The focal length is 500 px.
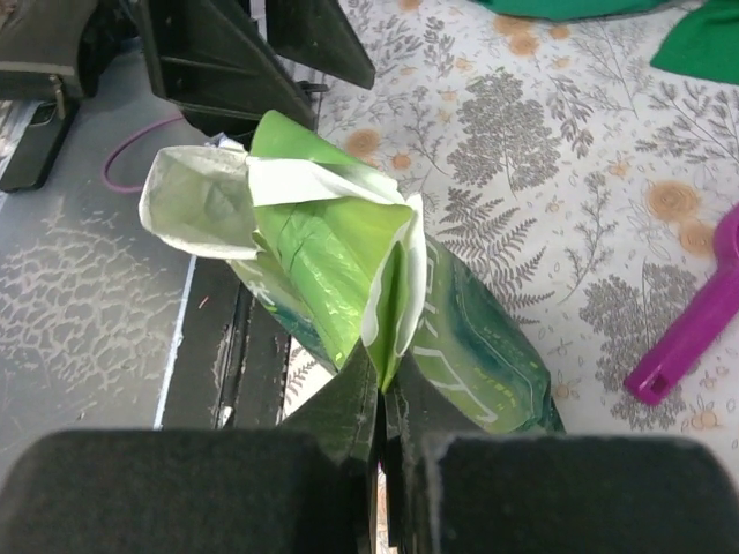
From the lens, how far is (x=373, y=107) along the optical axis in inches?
21.99

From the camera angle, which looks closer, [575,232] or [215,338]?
[575,232]

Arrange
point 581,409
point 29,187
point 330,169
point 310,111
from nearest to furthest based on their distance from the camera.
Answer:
point 330,169
point 310,111
point 581,409
point 29,187

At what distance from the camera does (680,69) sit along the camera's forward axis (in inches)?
17.85

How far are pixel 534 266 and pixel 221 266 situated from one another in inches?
12.20

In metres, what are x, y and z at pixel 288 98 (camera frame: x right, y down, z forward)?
(-0.039, -0.086, 0.242)

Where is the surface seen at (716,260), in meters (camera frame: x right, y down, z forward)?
(0.268, -0.013, 0.373)

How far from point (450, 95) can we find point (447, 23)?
114mm

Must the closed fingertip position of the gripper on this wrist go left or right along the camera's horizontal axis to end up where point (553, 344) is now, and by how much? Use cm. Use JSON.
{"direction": "right", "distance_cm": 14.0}

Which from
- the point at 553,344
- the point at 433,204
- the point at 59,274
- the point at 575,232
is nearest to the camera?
the point at 553,344

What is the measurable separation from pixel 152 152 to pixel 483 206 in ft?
1.413

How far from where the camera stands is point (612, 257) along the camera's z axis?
1.311 ft

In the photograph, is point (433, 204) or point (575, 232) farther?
point (433, 204)

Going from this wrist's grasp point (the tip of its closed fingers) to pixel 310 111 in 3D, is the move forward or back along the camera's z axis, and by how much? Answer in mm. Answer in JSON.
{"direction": "forward", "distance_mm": 96}

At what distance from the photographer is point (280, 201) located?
0.155 m

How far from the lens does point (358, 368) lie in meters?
0.110

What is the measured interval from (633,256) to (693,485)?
16.27 inches

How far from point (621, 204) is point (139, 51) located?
712 mm

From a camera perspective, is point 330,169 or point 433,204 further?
point 433,204

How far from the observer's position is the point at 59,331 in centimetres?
55.6

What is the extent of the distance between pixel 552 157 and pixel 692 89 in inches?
5.49

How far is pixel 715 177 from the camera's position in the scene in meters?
0.402

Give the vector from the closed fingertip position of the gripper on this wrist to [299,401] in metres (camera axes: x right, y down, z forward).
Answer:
(-0.064, 0.087, 0.283)

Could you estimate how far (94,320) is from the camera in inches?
21.50

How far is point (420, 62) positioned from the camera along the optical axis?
1.856ft

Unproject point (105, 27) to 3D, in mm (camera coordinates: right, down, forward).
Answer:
(-377, -358, 726)

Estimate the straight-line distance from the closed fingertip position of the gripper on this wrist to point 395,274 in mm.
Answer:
34
